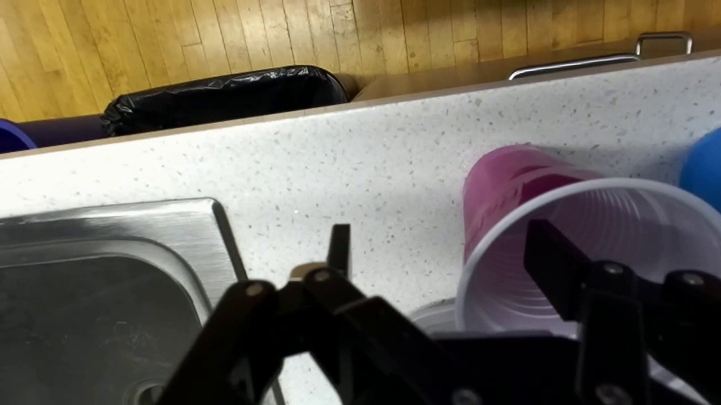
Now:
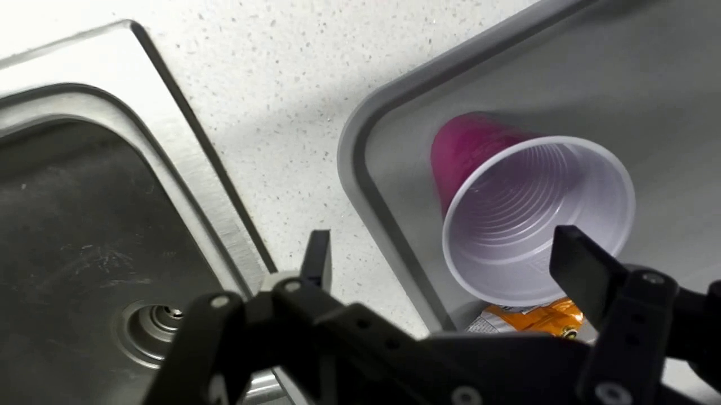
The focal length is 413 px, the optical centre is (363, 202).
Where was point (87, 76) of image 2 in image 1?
[161, 234]
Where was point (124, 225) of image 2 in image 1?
[160, 313]
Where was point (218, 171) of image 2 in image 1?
hidden
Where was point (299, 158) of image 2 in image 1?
hidden
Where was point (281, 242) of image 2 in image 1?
out of view
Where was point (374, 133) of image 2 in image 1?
hidden
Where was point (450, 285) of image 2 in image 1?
out of view
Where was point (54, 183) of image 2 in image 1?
[108, 264]
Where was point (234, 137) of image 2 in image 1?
hidden
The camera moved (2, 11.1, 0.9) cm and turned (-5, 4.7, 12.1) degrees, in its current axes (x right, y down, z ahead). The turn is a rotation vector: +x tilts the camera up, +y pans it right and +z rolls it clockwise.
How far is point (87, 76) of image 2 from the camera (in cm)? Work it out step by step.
Match in image 1: (161, 234)
Lens distortion: small
With the camera's turn undone = (161, 234) rotated by (5, -4.7, -12.1) degrees = (127, 246)
Disparity in y = 246 - 76 = 170 px
Pixels from centre = 246 - 202 = 44 px
Depth = (focal length * move down - pixels from centre * move ahead) / disparity = (413 * 11.1 - 44 * 0.9) / 170 = (4584.3 - 39.6) / 170 = 4544.7 / 170 = 26.7 cm
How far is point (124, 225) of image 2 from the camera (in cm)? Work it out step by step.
Match in image 1: (160, 313)
Lens distortion: small
With the camera's turn undone = (160, 313) rotated by (5, -4.7, -12.1) degrees = (147, 323)
Disparity in y = 323 - 225 = 98 px
Pixels from centre = 323 - 202 = 121 px
Depth = (focal length * move down - pixels from centre * move ahead) / disparity = (413 * 11.1 - 121 * 0.9) / 98 = (4584.3 - 108.9) / 98 = 4475.4 / 98 = 45.7 cm
